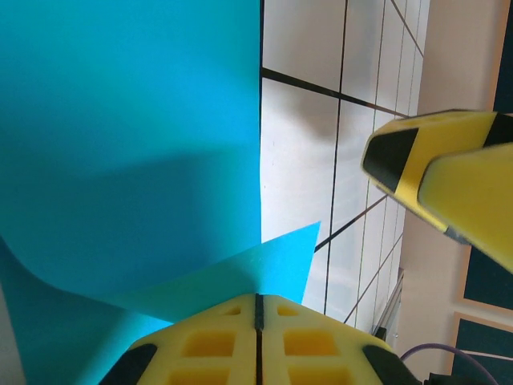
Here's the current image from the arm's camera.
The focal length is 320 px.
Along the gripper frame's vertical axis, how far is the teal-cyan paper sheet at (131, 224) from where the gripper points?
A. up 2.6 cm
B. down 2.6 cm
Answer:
A
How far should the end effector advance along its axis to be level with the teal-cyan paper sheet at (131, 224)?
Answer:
0.6 cm
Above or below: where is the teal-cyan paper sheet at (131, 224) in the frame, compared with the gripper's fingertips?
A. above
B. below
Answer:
A
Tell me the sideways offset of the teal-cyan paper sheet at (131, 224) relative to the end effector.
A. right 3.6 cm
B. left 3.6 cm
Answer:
B
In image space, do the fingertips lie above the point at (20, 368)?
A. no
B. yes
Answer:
B
